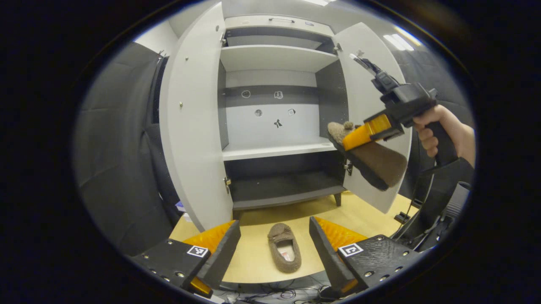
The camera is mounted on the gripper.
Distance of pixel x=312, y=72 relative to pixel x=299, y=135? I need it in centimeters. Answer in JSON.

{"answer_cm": 42.0}

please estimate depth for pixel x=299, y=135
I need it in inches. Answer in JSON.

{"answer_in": 27.2}

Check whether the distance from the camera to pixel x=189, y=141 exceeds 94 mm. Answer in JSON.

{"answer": true}

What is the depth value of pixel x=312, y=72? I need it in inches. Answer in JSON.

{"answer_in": 23.7}

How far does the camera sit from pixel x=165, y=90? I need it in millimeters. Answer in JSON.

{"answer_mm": 110}

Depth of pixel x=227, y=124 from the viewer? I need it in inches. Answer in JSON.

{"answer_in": 25.0}

